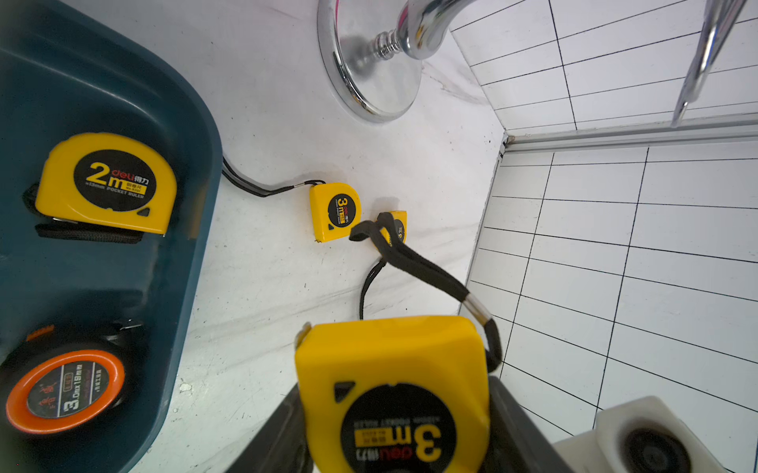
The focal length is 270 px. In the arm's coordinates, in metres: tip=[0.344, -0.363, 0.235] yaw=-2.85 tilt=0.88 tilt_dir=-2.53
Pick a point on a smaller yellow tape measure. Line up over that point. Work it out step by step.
Smaller yellow tape measure: at (109, 183)
Spot straight below the gripper: (389, 387)
Error right in the image ≈ -0.050 m
Error up in the image ≈ 0.065 m
Image right, in the arm's axes = (cos(yaw), sin(yaw)) = (cos(-2.85), sin(-2.85)) = (-0.958, -0.287)
Image up, in the arm's axes = (-sin(yaw), cos(yaw)) = (0.287, -0.958)
Move = error right × image right + error up × image up = -0.050 × (-0.958, -0.287) + 0.065 × (0.287, -0.958) = (0.067, -0.048) m
New position = tip + move = (0.344, -0.363) + (0.067, -0.048) = (0.411, -0.411) m
Distance to move = √(0.067² + (-0.048)²) = 0.082 m
Lined up before the move (within 0.02 m)? 0.082 ≥ 0.02, so no
